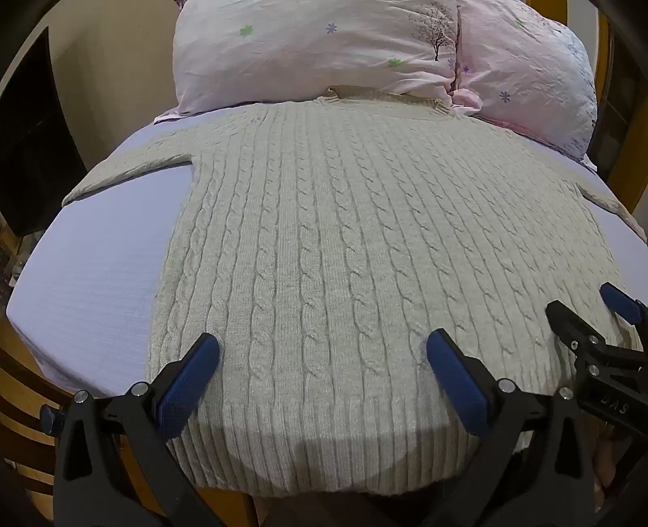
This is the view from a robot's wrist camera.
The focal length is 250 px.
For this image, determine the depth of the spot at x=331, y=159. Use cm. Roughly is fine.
The depth is 21 cm.
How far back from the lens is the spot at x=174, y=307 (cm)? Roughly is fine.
That's 12 cm.
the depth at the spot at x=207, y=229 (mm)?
161 mm or so.
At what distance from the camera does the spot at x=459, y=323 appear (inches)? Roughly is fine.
Roughly 5 in.
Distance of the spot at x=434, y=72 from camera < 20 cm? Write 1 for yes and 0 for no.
0
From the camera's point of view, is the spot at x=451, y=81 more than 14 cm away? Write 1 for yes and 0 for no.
1
